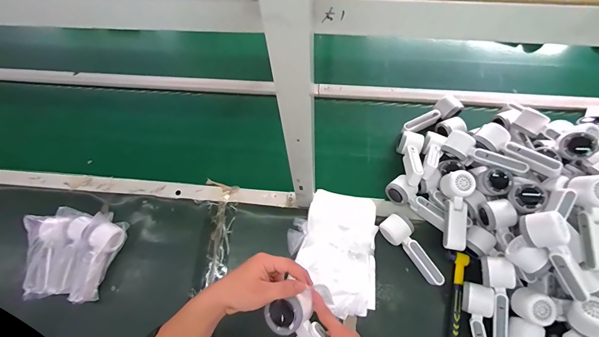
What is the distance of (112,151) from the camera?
926 millimetres

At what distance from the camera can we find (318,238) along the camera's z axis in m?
0.64

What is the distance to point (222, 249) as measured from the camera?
702 mm

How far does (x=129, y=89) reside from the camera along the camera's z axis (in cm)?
91.4

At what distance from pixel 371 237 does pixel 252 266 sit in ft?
1.04

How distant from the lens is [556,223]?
0.50 meters

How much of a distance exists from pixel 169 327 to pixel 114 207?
46.7cm

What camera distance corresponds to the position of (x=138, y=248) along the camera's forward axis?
726 millimetres

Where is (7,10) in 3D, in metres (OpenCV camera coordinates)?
(-0.307, -0.166, 0.314)

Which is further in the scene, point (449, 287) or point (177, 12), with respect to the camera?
point (449, 287)

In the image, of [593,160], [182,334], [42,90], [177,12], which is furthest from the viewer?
[42,90]

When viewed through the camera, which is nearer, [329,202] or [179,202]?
[329,202]

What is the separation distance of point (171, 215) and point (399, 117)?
64.7 centimetres

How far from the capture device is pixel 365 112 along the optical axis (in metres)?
0.84

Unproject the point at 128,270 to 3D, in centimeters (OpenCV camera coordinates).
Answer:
(-40.8, 24.2, 71.2)

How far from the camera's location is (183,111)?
0.89m

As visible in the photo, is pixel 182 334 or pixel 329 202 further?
pixel 329 202

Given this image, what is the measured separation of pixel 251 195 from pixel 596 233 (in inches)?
27.09

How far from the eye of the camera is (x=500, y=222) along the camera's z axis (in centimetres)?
61.0

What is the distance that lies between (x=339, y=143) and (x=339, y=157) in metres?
0.04

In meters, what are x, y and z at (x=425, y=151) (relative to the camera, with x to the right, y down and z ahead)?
(0.315, -0.042, 0.750)

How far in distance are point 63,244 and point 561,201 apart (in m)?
1.03

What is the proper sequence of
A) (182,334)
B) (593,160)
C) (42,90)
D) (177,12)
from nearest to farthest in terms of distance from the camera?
(177,12) < (182,334) < (593,160) < (42,90)
